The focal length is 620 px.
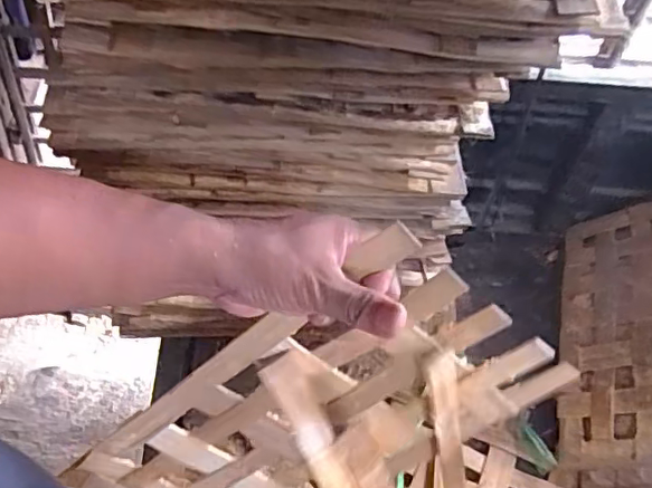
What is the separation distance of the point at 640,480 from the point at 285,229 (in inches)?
26.20

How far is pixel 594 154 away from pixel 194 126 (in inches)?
26.16

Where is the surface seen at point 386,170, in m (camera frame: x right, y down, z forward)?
(0.064, -0.079, 0.739)

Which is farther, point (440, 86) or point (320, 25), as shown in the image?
point (440, 86)

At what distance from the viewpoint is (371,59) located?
2.040ft

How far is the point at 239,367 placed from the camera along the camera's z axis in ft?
1.632

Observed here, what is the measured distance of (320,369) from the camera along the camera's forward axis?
49.8 centimetres

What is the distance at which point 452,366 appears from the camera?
0.489 meters

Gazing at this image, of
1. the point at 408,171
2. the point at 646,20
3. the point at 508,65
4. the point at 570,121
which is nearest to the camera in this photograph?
the point at 508,65

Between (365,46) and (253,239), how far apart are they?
0.293m

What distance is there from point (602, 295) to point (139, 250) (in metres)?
0.851

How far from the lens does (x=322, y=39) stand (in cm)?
60.7

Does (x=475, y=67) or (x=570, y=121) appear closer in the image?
(x=475, y=67)

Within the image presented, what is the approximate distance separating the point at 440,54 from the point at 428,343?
27.4 centimetres

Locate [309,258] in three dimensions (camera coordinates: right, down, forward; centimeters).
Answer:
(-1.2, 1.1, 38.3)

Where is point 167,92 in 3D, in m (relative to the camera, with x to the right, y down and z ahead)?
(-0.172, -0.158, 0.672)

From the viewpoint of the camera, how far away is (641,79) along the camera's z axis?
3.135 feet

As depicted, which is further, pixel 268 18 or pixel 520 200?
pixel 520 200

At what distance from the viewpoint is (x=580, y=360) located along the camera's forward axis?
96.5 cm

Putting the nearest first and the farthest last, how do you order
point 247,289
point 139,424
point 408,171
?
point 247,289, point 139,424, point 408,171

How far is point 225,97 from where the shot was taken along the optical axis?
0.677 m

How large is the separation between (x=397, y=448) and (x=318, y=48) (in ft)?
1.249

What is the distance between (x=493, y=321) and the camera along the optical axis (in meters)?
0.469
